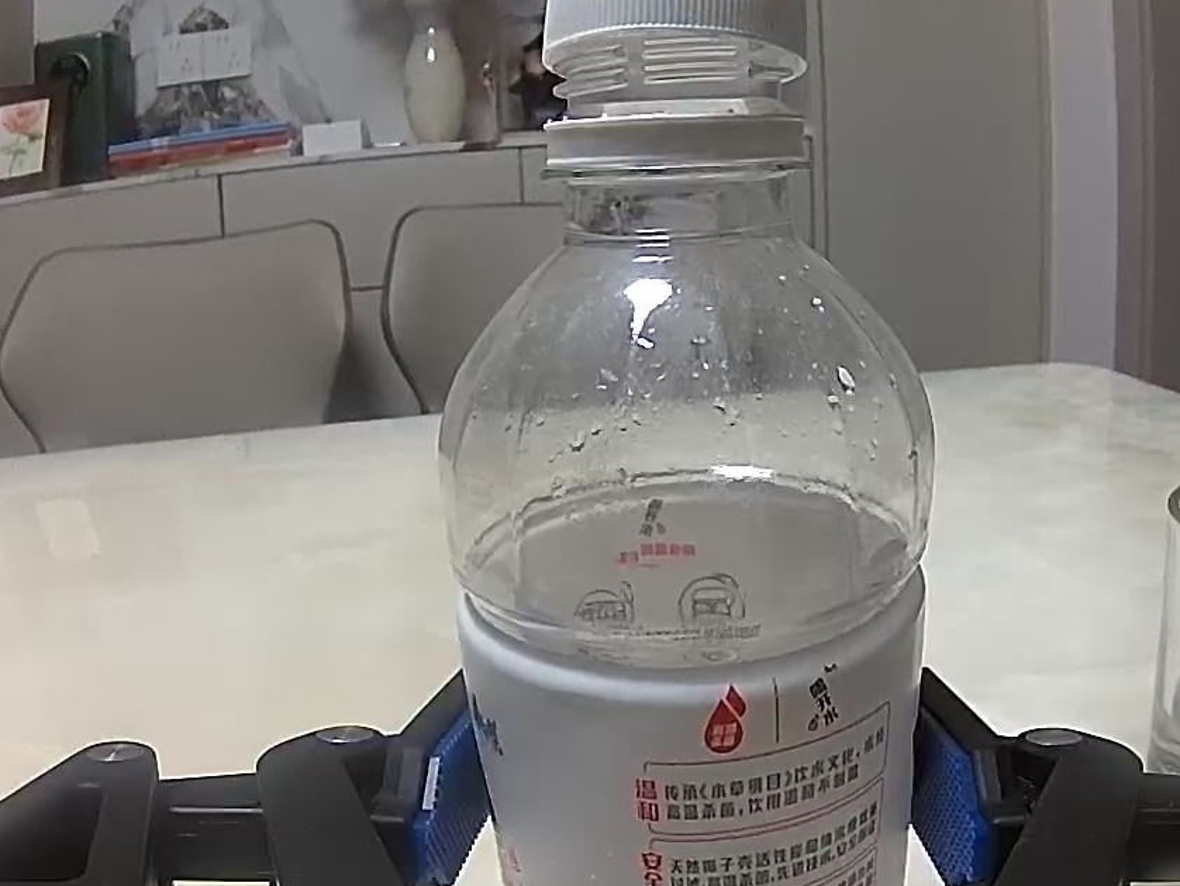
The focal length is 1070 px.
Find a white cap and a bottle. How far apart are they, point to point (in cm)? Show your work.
White cap: at (678, 44), depth: about 10.3 cm
Bottle: at (685, 438), depth: about 10.3 cm
Offset across the image: about 4.0 cm
Depth offset = 10.3 - 10.3 = 0.0 cm
Distance = sqrt(offset across the image^2 + depth offset^2) = sqrt(4.0^2 + 0.0^2) = 4.0 cm
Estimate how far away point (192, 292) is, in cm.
112.1
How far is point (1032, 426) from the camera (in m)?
0.637
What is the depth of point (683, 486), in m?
0.102
